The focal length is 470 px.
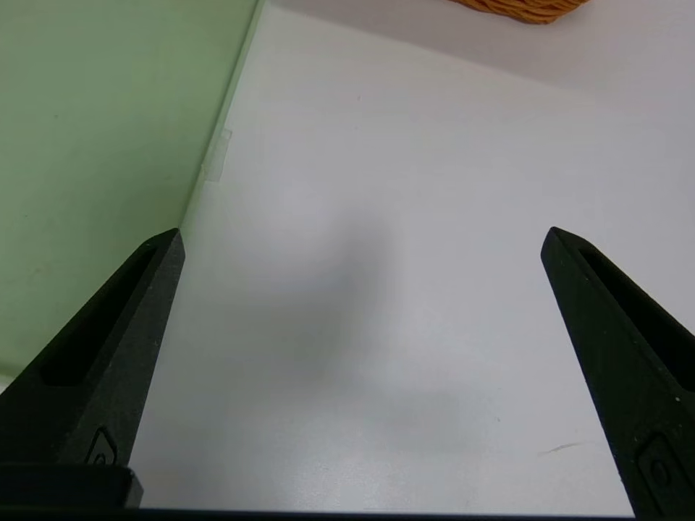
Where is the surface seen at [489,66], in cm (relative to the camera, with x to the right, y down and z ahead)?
(8.5, -11.6, 28.5)

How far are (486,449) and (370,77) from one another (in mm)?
203

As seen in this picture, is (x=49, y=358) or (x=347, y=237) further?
(x=347, y=237)

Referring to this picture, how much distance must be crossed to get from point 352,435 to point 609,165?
215 mm

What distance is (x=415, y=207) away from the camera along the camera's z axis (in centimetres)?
24.9

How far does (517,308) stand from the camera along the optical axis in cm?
24.5

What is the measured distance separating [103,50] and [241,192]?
105 millimetres

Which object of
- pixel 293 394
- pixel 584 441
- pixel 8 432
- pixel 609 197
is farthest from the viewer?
pixel 609 197

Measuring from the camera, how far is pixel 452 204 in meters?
0.254

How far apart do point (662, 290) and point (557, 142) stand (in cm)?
10.0

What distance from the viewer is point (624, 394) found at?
86mm

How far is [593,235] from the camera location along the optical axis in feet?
0.877

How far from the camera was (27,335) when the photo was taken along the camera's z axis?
0.631 ft

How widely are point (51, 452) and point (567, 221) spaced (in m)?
0.266

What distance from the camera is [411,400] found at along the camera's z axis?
22.1cm

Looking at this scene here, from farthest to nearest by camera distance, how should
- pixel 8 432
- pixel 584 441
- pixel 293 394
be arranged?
pixel 584 441 > pixel 293 394 > pixel 8 432

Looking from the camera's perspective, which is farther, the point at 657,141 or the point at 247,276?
the point at 657,141

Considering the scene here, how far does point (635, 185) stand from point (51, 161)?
31.6cm

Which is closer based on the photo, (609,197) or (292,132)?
(292,132)

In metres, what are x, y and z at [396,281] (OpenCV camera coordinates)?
(0.024, 0.010, 0.235)

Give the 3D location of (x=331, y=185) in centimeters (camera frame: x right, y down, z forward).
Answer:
(-0.8, -3.9, 24.2)

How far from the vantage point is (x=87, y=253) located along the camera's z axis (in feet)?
0.678

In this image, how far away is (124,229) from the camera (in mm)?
213
